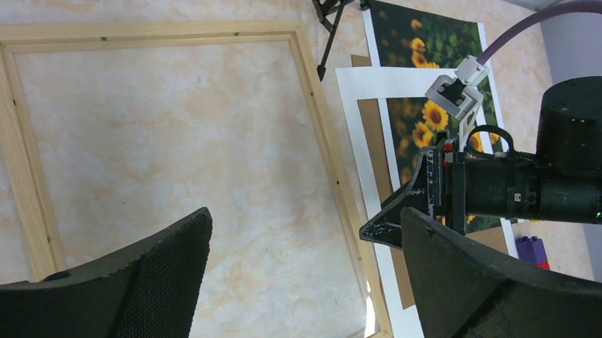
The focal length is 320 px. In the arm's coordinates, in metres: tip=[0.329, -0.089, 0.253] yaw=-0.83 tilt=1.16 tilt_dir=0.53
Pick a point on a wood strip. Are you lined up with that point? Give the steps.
Wood strip: pixel (16, 152)
Going straight down, the gripper lands at: (215, 238)
Offset right in the image ≈ -0.184 m
Offset up in the image ≈ 0.071 m
Image right, in the arm's axes = (cos(yaw), sin(yaw)) = (cos(-0.83), sin(-0.83)) = (0.675, -0.738)
Image up, in the arm's axes = (-sin(yaw), cos(yaw)) = (0.738, 0.675)
Move = offset right × image right + offset up × image up = -0.184 × (0.675, -0.738) + 0.071 × (0.738, 0.675) = (-0.072, 0.184) m
New position = tip + move = (0.329, -0.089) + (-0.072, 0.184) = (0.257, 0.095) m
Distance to move = √((-0.072)² + 0.184²) = 0.198 m
Lined up (within 0.02 m)? 0.198 ≥ 0.02, so no
